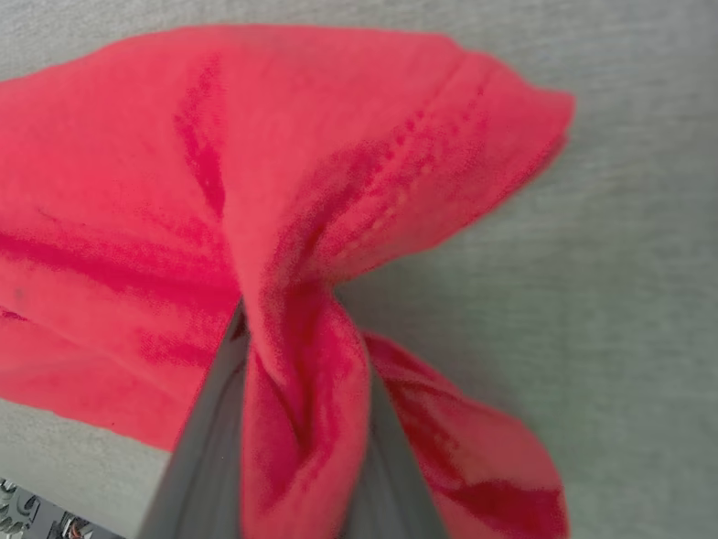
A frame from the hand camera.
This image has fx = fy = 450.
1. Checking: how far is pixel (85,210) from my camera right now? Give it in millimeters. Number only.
147
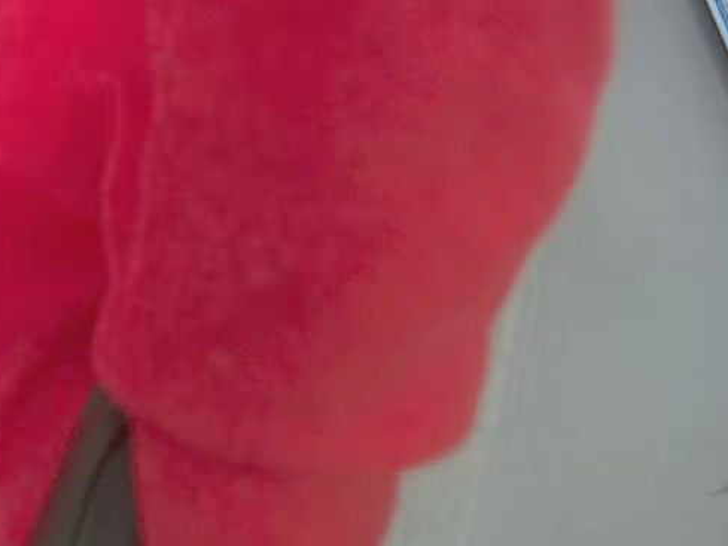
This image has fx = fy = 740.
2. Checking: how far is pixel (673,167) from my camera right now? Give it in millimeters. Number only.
771
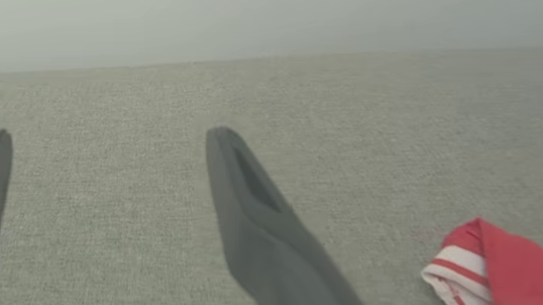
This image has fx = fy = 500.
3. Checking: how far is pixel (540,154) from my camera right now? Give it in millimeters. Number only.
336
